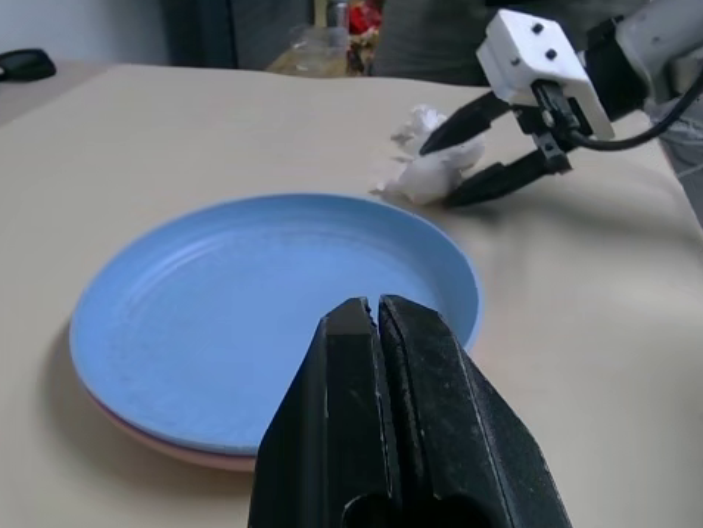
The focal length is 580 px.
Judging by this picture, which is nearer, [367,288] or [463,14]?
[367,288]

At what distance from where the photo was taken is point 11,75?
0.675m

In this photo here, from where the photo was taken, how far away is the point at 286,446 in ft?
0.213

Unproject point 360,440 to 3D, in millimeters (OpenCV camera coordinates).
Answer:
(1, 19, 63)

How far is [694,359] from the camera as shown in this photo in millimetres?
285

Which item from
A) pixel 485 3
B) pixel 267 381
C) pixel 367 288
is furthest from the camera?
pixel 485 3

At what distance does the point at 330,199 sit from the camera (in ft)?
1.201

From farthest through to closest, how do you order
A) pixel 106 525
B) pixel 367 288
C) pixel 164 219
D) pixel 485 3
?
pixel 485 3 > pixel 164 219 > pixel 367 288 > pixel 106 525

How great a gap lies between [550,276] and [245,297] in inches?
6.67

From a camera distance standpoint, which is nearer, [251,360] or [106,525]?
[106,525]

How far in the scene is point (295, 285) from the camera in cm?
31.8

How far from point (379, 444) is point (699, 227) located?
387 mm

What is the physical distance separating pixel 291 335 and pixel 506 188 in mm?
180

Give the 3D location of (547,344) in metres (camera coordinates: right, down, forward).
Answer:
(0.095, 0.039, 0.288)

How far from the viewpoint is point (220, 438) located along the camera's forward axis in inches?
9.05

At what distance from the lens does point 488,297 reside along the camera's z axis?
0.315m

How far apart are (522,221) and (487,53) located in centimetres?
10.7

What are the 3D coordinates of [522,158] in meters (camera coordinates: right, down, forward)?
(0.107, -0.066, 0.373)

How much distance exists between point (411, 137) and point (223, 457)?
0.345m

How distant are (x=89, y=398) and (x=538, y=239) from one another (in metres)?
0.266

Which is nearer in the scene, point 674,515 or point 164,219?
point 674,515

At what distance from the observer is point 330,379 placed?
0.070m

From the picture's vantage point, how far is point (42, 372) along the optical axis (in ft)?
0.873
